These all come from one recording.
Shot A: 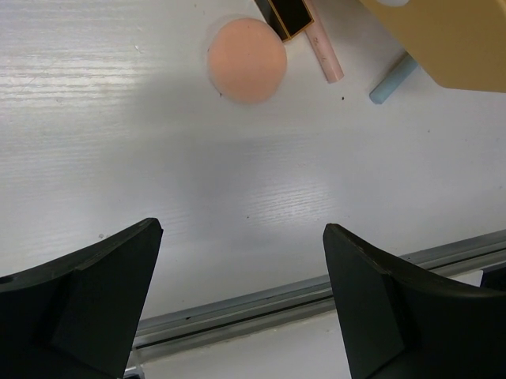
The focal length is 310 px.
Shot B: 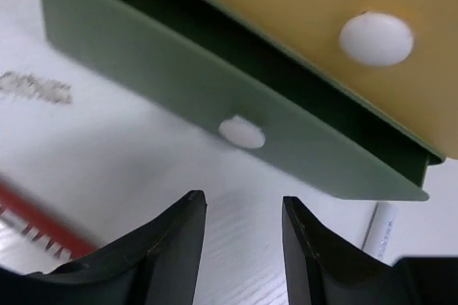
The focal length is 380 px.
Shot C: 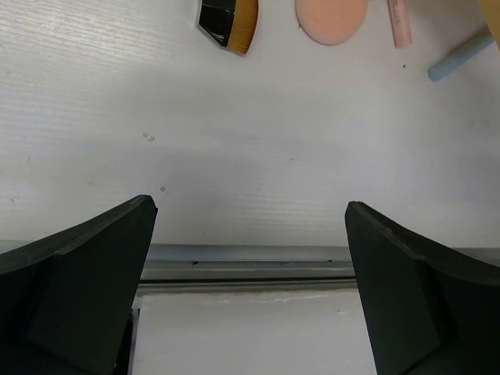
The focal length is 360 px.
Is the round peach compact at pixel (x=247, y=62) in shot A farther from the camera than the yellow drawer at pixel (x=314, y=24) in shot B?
Yes.
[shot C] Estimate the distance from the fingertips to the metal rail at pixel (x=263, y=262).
Approx. 180 mm.
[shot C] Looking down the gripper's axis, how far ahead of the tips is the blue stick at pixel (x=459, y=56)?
Approx. 198 mm.
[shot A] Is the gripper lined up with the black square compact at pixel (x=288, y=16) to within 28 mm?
No.
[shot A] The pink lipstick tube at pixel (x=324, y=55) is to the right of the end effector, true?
Yes.
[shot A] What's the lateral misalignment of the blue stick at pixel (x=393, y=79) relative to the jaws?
Right: 126 mm.
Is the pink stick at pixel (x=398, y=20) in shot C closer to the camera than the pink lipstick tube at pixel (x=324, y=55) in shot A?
No.
